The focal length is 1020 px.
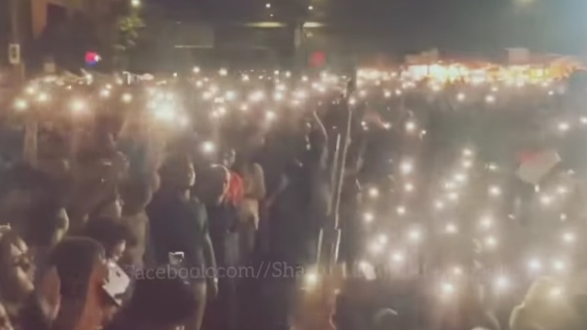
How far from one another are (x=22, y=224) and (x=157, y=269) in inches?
23.5

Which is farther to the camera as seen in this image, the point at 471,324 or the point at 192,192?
the point at 192,192

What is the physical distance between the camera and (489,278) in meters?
4.70

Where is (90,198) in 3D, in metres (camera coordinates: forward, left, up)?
(4.97, 0.99, -0.16)

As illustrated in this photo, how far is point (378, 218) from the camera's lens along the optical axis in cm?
645

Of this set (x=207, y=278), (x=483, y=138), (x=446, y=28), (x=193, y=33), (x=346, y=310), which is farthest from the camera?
(x=193, y=33)

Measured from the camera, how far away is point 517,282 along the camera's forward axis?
14.9ft

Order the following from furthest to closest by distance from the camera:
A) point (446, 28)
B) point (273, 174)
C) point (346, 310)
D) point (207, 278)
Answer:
1. point (446, 28)
2. point (273, 174)
3. point (207, 278)
4. point (346, 310)

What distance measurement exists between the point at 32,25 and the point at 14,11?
2.17m

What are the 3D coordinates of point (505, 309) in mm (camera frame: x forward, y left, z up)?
(4069, -846, -577)

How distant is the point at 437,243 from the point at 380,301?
6.36 ft

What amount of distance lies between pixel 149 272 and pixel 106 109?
4.90 m

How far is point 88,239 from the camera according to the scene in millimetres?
3687

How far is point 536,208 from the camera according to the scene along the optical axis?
664 cm

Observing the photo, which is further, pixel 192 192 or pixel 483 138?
pixel 483 138

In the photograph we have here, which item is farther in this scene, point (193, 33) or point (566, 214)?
point (193, 33)

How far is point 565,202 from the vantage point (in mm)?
6648

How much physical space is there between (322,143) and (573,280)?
2869 mm

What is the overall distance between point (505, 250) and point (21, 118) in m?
3.85

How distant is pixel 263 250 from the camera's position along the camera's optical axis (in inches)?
211

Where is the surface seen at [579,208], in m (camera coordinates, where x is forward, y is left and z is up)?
(6.44, -1.82, -0.28)

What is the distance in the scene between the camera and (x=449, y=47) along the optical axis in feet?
60.5

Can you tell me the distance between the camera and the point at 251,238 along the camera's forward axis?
5.49 m
